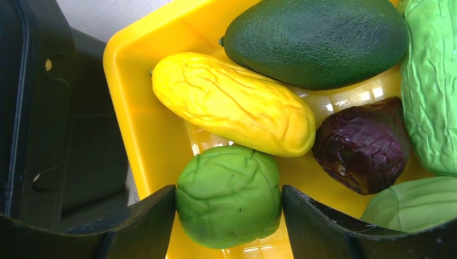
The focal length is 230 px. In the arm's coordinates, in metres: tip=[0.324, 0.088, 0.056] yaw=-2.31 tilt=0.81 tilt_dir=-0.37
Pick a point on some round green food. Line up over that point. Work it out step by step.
Round green food: pixel (229, 194)
Spot straight below the gripper: (228, 190)
Offset right in the picture ≈ 0.009 m
Offset up in the picture ≈ 0.004 m
Picture right, in the arm's axes = (cos(yaw), sin(yaw)) = (cos(-2.31), sin(-2.31)) = (-0.674, -0.739)
Picture up, in the arm's axes = (-sin(yaw), cos(yaw)) = (0.739, -0.674)
Move = offset right × picture right + offset up × picture up = 0.009 × (-0.674, -0.739) + 0.004 × (0.739, -0.674) = (-0.003, -0.009) m
Goal = tip + move = (0.324, 0.088) + (-0.003, -0.009) = (0.321, 0.079) m
Length of the move = √((-0.003)² + (-0.009)²) = 0.009 m
Lined up before moving (within 0.02 m)? 0.009 < 0.02, so yes
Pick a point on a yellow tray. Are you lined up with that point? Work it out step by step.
Yellow tray: pixel (134, 124)
Spot straight below the gripper: (228, 190)
Offset right in the picture ≈ -0.058 m
Offset up in the picture ≈ 0.042 m
Picture right, in the arm's axes = (cos(yaw), sin(yaw)) = (cos(-2.31), sin(-2.31)) = (-0.674, -0.739)
Picture up, in the arm's axes = (-sin(yaw), cos(yaw)) = (0.739, -0.674)
Move = offset right × picture right + offset up × picture up = -0.058 × (-0.674, -0.739) + 0.042 × (0.739, -0.674) = (0.070, 0.015) m
Goal = tip + move = (0.324, 0.088) + (0.070, 0.015) = (0.394, 0.103) m
Length of the move = √(0.070² + 0.015²) = 0.072 m
Lined up (within 0.02 m)? 0.072 ≥ 0.02, so no
